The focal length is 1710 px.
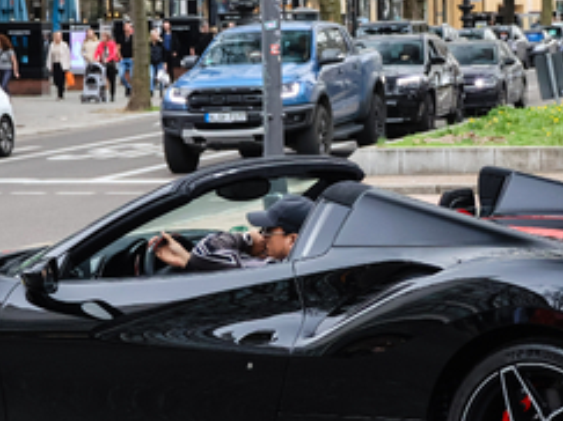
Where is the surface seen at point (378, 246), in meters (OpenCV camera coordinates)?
(0.31, 0.12, 5.52)

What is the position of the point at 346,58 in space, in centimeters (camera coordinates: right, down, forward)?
(92, -215, 2426)

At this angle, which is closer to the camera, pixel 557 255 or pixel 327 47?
pixel 557 255

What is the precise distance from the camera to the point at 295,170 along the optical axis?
6.18 metres

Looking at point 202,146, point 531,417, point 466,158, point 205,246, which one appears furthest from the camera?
point 202,146

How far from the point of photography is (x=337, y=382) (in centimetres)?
542

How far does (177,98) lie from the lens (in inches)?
883

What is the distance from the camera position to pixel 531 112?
23.9m

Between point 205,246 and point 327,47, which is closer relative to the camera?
point 205,246

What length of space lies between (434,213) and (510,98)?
28222 mm

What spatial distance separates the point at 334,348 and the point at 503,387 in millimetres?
590

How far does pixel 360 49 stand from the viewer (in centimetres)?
2541

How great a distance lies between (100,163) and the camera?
24.5m

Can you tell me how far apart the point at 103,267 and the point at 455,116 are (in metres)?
23.7

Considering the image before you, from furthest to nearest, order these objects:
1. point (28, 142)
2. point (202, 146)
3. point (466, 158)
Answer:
point (28, 142) > point (202, 146) > point (466, 158)

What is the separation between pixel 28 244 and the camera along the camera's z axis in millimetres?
14609

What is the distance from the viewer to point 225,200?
611 cm

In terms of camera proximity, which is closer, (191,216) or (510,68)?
(191,216)

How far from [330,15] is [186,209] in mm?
36464

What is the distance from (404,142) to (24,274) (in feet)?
47.6

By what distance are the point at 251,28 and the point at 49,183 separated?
4.31 meters

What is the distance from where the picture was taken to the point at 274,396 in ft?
18.2

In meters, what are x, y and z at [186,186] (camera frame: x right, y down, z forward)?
(-0.33, -0.08, 6.00)
